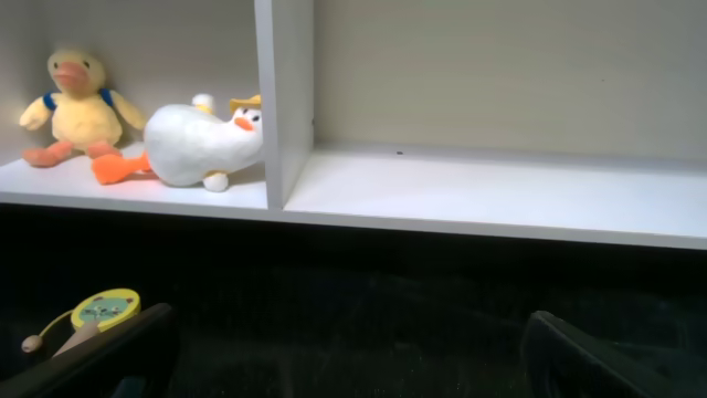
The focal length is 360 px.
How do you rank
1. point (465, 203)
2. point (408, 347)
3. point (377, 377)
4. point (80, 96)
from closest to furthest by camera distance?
point (377, 377) < point (408, 347) < point (465, 203) < point (80, 96)

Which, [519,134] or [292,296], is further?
[519,134]

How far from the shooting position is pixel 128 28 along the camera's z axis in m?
0.392

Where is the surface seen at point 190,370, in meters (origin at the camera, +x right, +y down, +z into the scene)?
(-0.123, 0.128, 0.273)

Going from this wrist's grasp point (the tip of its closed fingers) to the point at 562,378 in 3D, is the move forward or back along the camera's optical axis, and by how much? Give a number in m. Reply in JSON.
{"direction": "back", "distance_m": 0.020}

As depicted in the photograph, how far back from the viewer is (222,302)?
0.335m

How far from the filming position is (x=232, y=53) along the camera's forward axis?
0.393m

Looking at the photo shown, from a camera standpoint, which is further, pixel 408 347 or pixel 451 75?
pixel 451 75

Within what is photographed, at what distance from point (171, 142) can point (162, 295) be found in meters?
0.146

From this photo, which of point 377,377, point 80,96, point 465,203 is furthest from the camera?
point 80,96

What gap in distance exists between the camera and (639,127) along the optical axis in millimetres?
414

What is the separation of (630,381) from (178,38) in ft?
1.502

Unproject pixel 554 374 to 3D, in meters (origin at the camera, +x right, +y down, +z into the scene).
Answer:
(0.046, 0.039, 0.082)

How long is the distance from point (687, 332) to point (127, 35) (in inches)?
24.43

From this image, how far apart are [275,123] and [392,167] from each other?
15.7 cm

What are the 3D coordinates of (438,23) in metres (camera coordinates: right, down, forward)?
(0.093, -0.192, 0.386)

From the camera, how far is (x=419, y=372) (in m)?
0.275

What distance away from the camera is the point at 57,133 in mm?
387

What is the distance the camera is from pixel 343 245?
0.413 metres

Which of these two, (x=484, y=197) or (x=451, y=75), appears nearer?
(x=484, y=197)

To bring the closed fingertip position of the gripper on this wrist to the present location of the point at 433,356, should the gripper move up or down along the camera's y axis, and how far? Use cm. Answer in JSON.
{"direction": "down", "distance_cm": 9.2}

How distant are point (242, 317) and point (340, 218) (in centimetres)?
12.5

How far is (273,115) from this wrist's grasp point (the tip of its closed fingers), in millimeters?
213

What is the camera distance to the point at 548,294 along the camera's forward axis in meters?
0.350

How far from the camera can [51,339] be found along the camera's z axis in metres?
0.292

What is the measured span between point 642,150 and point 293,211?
0.416 metres

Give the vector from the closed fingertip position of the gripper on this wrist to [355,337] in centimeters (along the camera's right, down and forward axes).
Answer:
(0.3, 8.3, 20.3)
